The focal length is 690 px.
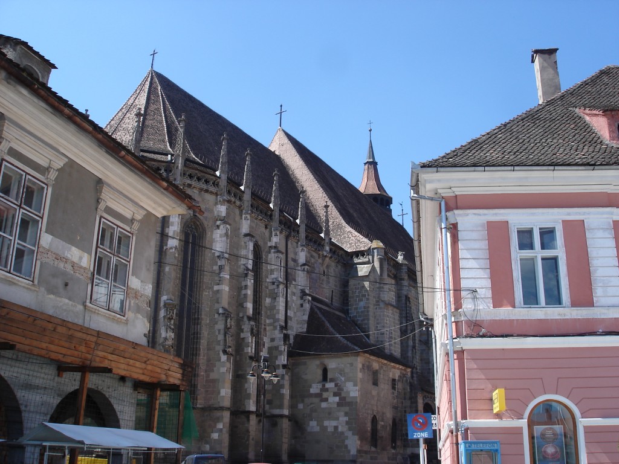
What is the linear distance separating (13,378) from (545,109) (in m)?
11.3

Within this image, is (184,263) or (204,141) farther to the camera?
(204,141)

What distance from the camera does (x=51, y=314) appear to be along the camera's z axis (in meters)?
9.47

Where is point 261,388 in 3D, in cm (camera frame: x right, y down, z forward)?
(-197, 639, 2834)

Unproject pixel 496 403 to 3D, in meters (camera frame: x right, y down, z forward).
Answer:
(2.79, 2.55, 10.33)

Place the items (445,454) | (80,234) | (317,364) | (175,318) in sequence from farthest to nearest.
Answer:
(317,364) > (175,318) > (445,454) > (80,234)

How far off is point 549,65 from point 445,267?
26.2ft

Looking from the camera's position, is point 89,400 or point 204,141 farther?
point 204,141

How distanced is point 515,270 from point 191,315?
16.5 m

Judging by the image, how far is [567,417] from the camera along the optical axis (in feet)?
34.9

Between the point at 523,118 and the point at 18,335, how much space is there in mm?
10372

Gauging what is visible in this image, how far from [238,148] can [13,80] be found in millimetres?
26871

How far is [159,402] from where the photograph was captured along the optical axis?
12.0 metres

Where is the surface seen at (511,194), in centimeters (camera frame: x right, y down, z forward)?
(344, -63, 1183)

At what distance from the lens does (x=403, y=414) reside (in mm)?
33844

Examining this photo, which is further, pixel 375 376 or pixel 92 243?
pixel 375 376

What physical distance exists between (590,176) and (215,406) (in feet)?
55.2

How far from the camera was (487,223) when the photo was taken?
1167 cm

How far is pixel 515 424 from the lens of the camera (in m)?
10.5

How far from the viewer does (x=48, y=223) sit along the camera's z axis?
962cm

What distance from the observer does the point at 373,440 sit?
30.1 meters

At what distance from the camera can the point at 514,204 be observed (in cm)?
1177

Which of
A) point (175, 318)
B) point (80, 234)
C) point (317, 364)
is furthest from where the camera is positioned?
point (317, 364)
